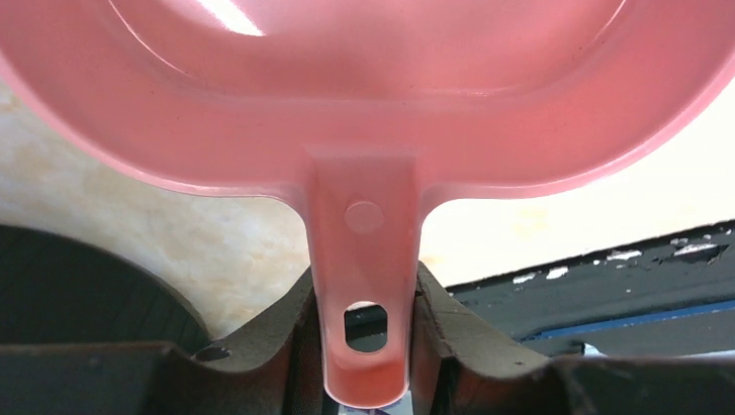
depth of the pink dustpan at x=368, y=84
(in cm) Digits only.
11.4
depth of the spot at x=584, y=230
(in cm) Digits only.
20.0
depth of the spot at x=454, y=94
(in cm) Digits only.
11.4
depth of the spot at x=49, y=311
(in cm) Digits only.
21.4
depth of the spot at x=646, y=117
(in cm) Digits only.
8.7
depth of the spot at x=68, y=171
(in cm) Digits only.
19.8
